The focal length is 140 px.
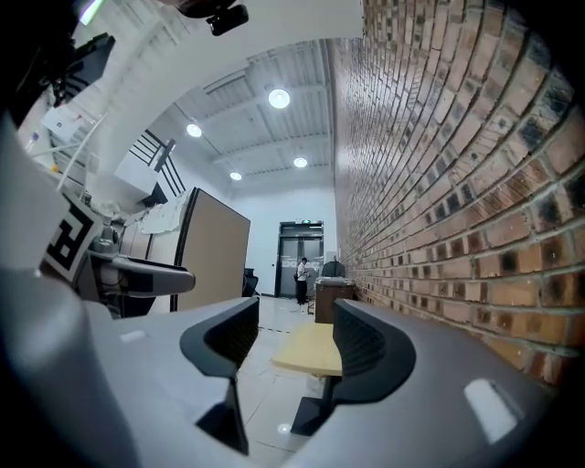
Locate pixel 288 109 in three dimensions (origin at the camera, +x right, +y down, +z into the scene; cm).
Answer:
(-20.8, -366.4, 333.5)

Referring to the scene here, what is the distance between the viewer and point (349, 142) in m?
1.59

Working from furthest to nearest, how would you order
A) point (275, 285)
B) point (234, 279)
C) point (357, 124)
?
1. point (275, 285)
2. point (234, 279)
3. point (357, 124)

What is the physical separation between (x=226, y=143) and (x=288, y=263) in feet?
18.08

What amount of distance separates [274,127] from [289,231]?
402.8cm

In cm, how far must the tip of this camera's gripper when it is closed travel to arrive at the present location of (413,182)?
64.2

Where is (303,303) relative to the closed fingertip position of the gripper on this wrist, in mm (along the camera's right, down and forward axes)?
(312, 2501, 4384)

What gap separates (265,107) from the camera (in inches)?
128.25

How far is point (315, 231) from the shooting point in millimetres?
5550

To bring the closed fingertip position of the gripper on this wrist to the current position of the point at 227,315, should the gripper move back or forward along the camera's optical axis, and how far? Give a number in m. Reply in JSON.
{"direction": "back", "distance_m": 0.044}

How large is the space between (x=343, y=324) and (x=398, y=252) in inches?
28.44

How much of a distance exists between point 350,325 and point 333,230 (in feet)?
17.55

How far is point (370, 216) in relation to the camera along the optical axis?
3.503ft

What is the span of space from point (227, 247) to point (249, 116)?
445.9 centimetres

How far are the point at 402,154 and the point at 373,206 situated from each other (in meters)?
0.54

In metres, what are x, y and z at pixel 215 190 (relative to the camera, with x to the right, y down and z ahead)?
(-3.697, -1.851, 5.685)

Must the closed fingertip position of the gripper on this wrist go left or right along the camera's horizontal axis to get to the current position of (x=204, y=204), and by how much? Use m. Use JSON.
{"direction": "left", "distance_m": 0.843}

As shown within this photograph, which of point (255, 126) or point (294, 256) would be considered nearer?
point (255, 126)

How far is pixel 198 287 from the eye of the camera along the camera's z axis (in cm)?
103.0

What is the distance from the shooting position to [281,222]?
584.2cm

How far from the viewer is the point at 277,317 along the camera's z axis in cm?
299.8

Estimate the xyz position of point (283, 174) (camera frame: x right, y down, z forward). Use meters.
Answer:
(-0.562, -2.781, 6.445)

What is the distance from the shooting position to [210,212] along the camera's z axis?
121.1 centimetres

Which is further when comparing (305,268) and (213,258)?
(305,268)

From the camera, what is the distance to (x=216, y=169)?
5629 millimetres

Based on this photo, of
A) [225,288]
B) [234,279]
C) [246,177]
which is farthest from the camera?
[246,177]

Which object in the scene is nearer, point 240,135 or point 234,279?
point 234,279
